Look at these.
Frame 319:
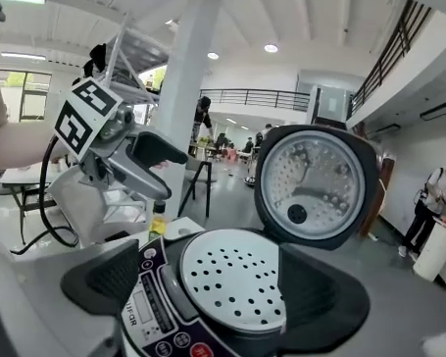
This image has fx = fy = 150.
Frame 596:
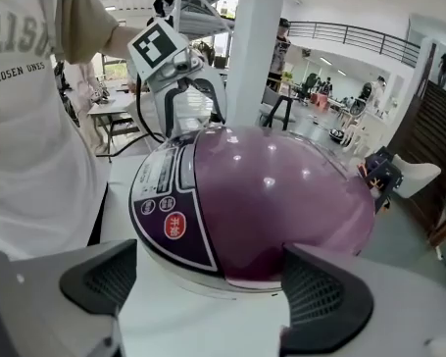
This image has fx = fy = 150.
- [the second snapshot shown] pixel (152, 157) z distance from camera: 19.3 cm
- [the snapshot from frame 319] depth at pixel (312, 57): 406.5 cm
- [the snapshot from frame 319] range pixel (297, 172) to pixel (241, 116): 653.9 cm
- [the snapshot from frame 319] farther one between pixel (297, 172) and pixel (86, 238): Pixel (86, 238)
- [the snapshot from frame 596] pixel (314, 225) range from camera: 12.0 cm
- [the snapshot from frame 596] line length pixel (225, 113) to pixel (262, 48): 103.7 cm
